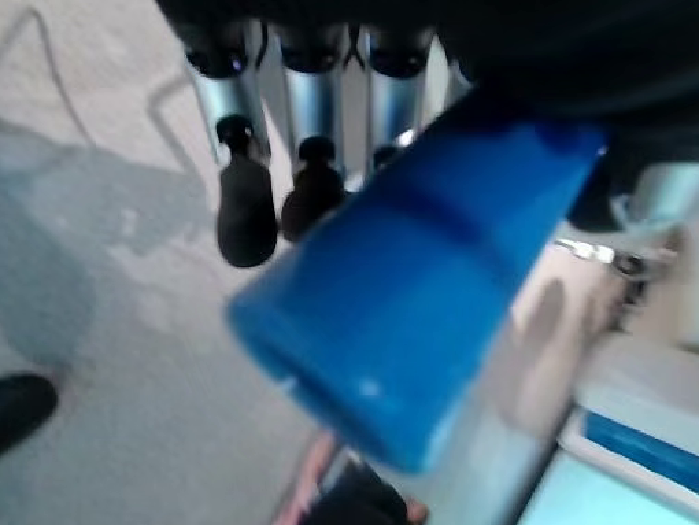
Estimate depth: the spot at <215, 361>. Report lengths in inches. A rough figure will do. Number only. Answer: 21
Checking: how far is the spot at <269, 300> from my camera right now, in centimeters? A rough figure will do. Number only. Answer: 7
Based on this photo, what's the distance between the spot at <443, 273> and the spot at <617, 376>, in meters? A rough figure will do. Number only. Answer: 0.30
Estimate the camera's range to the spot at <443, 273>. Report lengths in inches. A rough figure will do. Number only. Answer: 3
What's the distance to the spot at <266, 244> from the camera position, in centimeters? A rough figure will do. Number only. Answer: 12
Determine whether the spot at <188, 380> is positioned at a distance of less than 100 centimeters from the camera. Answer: yes
